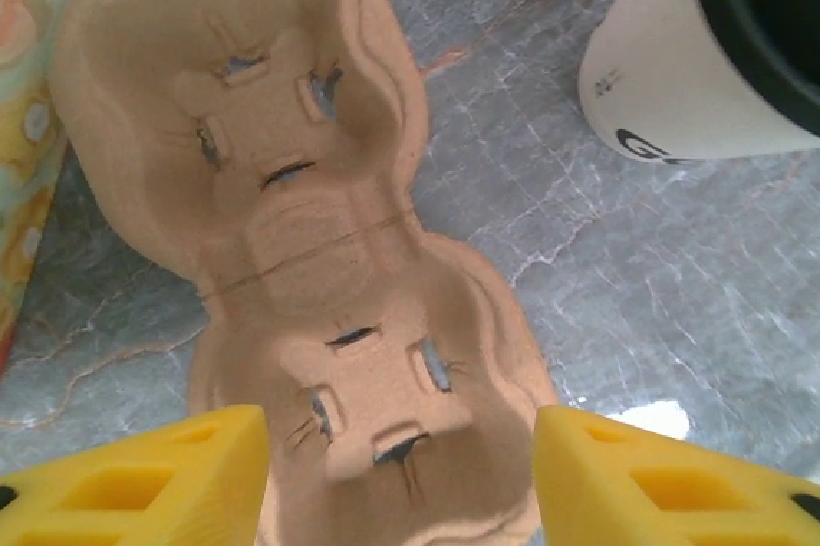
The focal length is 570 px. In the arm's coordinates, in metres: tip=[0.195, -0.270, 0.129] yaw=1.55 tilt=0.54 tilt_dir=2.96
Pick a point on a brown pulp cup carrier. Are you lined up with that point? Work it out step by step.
Brown pulp cup carrier: pixel (385, 351)
Spot straight below the gripper: (375, 343)
Gap right in the picture ≈ 0.004 m
Gap up in the picture ≈ -0.003 m
Picture right, in the arm's axes = (cos(yaw), sin(yaw)) = (cos(1.55), sin(1.55)) = (0.021, 1.000)
Picture up, in the arm's axes = (-sin(yaw), cos(yaw)) = (-1.000, 0.021)
Move = gap right × picture right + gap up × picture up = 0.004 × (0.021, 1.000) + (-0.003) × (-1.000, 0.021) = (0.003, 0.004) m
Target = tip + move = (0.195, -0.270) + (0.003, 0.004) = (0.198, -0.266) m
Distance to move = √(0.003² + 0.004²) = 0.005 m
Lined up (within 0.02 m)? 0.005 < 0.02, so yes
